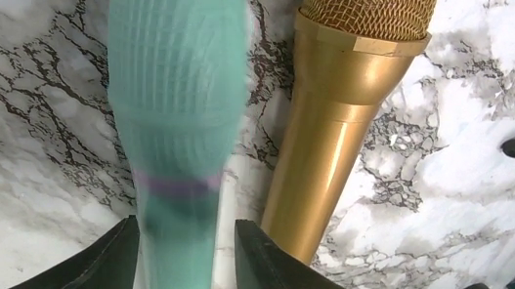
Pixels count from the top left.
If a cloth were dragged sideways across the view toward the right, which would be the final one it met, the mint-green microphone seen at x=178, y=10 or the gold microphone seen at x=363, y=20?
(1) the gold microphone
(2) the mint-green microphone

1

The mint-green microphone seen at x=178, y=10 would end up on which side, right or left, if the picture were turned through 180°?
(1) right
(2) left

1

